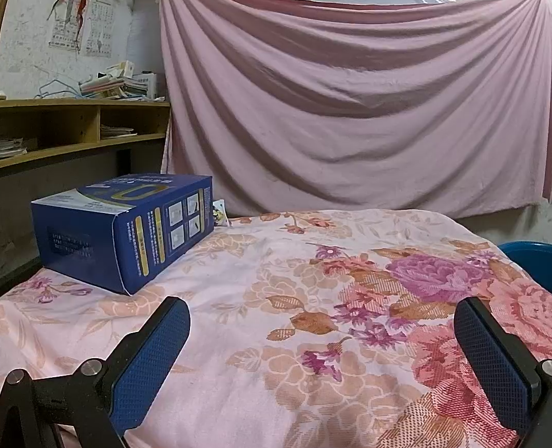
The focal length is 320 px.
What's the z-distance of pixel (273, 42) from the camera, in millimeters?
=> 1103
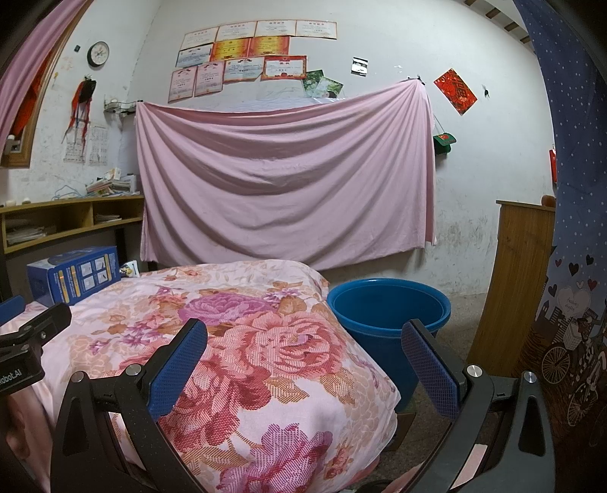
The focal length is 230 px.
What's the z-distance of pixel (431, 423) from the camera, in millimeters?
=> 537
